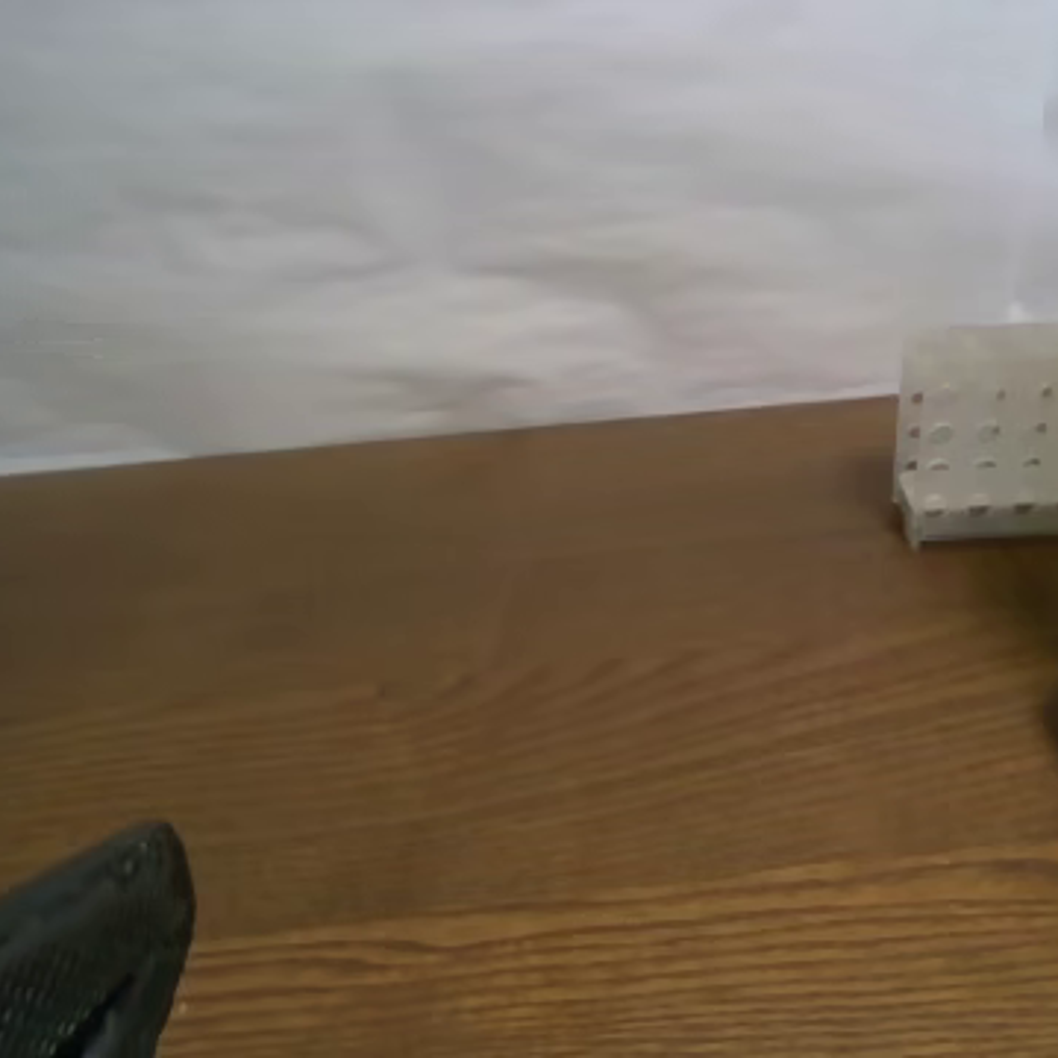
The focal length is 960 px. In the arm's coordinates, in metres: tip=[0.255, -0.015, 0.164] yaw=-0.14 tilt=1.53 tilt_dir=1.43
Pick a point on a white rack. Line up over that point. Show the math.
White rack: at (1050, 442)
Where the gripper would land: below the picture
Error right in the picture: about 0.167 m
Error up in the picture: about 0.371 m
Picture right, in the arm's axes = (cos(yaw), sin(yaw)) = (cos(-0.14), sin(-0.14)) = (0.990, -0.140)
Picture up, in the arm's axes = (-sin(yaw), cos(yaw)) = (0.140, 0.990)
Move = error right * picture right + error up * picture up = 0.167 * (0.990, -0.140) + 0.371 * (0.140, 0.990) = (0.217, 0.344) m
Target = tip + move = (0.255, -0.015) + (0.217, 0.344) = (0.472, 0.329) m
Distance to move = sqrt(0.217^2 + 0.344^2) = 0.407 m
Lined up before the move (within 0.02 m)? 0.407 >= 0.02, so no
